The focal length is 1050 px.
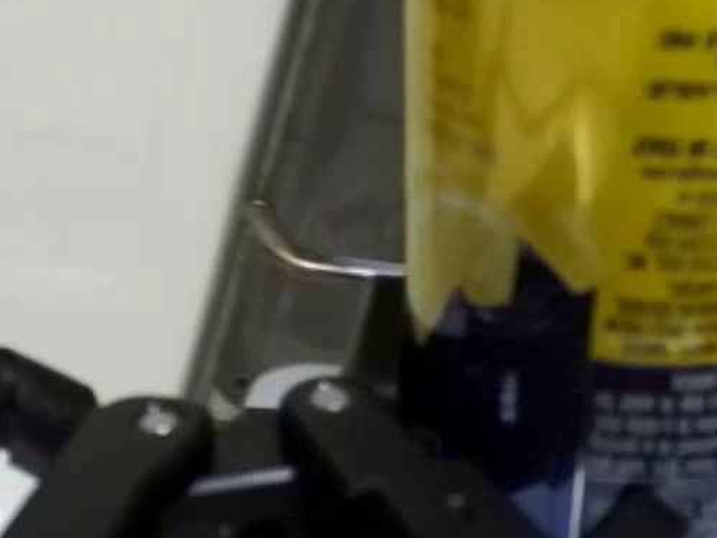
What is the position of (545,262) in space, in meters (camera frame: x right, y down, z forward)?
(0.020, -0.001, 0.114)

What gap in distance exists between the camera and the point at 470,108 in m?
0.113

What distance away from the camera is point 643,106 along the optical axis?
0.102 m

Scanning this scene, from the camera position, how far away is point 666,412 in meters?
0.117

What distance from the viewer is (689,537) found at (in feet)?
0.401

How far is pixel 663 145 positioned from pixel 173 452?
0.194 feet

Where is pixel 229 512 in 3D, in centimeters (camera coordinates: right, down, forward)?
(-1.3, 2.6, 11.2)

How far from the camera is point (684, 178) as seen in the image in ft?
0.344

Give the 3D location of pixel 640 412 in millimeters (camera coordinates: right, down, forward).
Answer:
(32, 16, 117)

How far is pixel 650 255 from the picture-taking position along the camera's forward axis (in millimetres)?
109

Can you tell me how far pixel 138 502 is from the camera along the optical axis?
0.103 metres

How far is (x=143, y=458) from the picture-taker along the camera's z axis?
10.8 cm

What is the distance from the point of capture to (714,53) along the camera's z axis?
0.099 metres

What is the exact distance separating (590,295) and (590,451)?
19 millimetres

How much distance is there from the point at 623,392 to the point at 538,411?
0.010 meters
